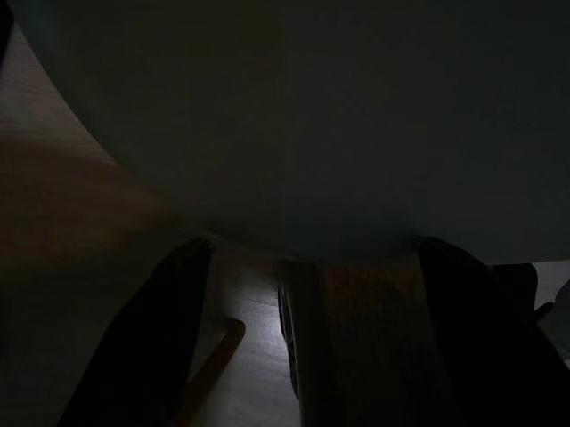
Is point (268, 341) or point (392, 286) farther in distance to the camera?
point (268, 341)

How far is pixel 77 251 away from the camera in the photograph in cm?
53.3

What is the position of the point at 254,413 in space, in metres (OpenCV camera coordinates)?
(-0.053, 0.315, 0.566)

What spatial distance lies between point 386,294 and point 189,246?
0.059 m

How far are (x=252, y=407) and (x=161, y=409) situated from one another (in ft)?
1.844

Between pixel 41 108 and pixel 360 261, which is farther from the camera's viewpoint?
pixel 41 108

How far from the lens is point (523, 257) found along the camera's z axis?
0.105 meters

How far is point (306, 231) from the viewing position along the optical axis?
0.098 metres

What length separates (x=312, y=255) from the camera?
9.9 centimetres

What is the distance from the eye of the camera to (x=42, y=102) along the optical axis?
0.515m

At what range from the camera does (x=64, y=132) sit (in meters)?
0.520

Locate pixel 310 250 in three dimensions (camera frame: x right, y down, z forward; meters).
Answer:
(0.006, 0.010, 0.099)

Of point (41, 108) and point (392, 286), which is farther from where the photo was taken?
point (41, 108)

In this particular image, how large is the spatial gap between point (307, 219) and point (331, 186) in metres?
0.011

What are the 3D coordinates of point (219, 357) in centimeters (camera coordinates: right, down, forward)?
(-8.7, 18.5, 46.1)

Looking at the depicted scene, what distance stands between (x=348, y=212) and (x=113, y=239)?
1.703 ft

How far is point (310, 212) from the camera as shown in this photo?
3.79 inches

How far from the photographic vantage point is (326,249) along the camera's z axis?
100 millimetres

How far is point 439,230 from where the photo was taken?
0.102 meters

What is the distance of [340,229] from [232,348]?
0.445 m

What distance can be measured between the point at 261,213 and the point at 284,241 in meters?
0.010
